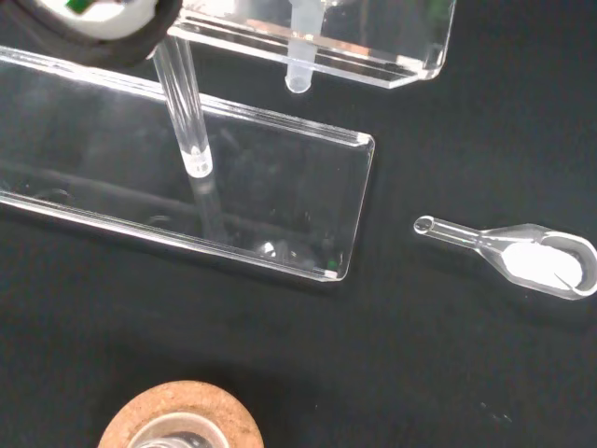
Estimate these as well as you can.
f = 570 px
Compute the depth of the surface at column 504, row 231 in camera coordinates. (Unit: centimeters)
About 32.8 cm.

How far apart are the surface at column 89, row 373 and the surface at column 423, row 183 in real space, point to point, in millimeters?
About 217 mm.

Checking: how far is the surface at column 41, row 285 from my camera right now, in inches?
About 12.3 in.

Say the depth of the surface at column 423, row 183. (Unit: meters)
About 0.348 m.

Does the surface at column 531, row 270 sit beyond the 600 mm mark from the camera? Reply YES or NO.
NO.

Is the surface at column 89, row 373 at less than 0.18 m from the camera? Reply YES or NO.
NO.

